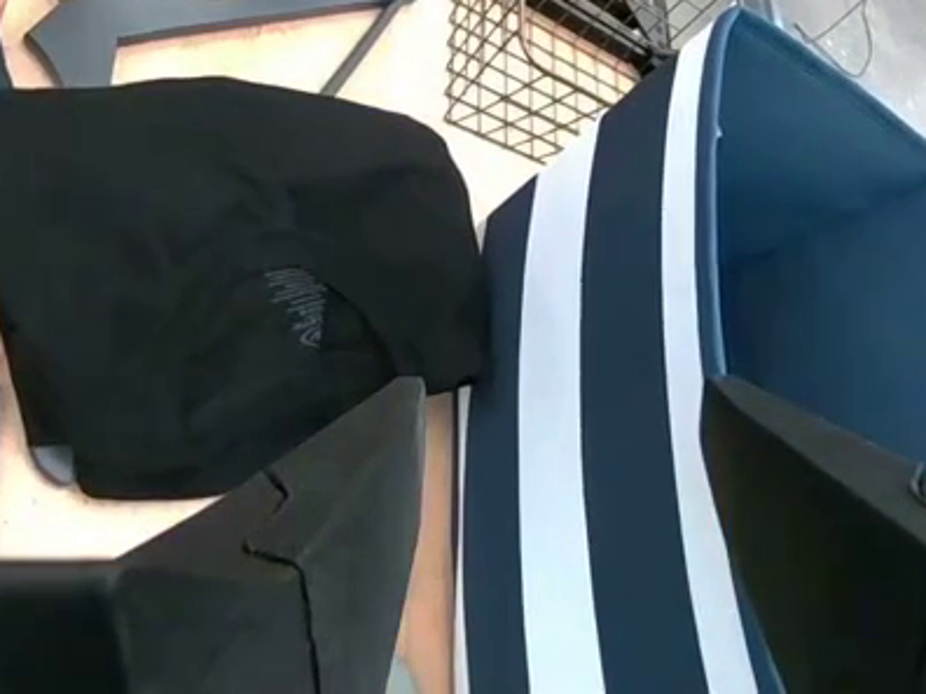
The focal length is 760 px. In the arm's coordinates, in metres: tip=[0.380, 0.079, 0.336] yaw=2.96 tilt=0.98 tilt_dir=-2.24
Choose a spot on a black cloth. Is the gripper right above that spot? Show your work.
Black cloth: pixel (204, 274)
Where the gripper would land: (104, 577)
Error right in the picture: about 0.009 m
Error up in the picture: about 0.141 m
Picture right, in the arm's axes = (cos(yaw), sin(yaw)) = (cos(2.96), sin(2.96)) = (-0.984, 0.181)
Picture up, in the arm's axes = (-sin(yaw), cos(yaw)) = (-0.181, -0.984)
Move = error right * picture right + error up * picture up = 0.009 * (-0.984, 0.181) + 0.141 * (-0.181, -0.984) = (-0.034, -0.137) m
Goal = tip + move = (0.380, 0.079) + (-0.034, -0.137) = (0.346, -0.058) m
Distance to move = sqrt((-0.034)^2 + (-0.137)^2) = 0.141 m
Lined up (within 0.02 m)? 0.141 >= 0.02, so no
